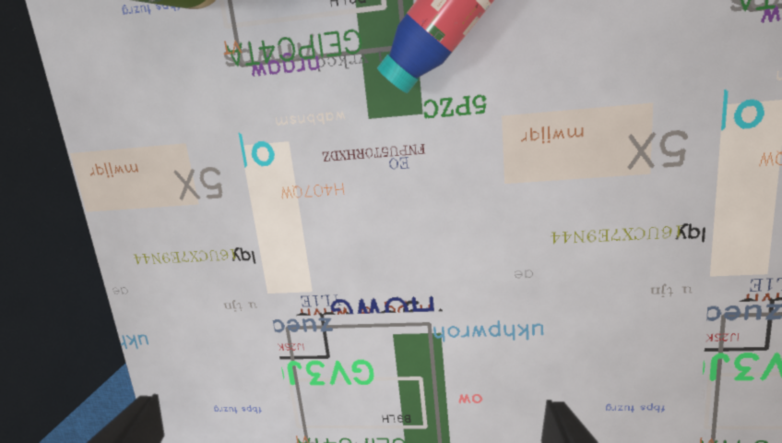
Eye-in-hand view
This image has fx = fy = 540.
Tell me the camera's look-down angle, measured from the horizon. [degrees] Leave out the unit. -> 71
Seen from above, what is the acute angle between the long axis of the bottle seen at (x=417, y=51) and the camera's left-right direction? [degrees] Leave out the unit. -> 51
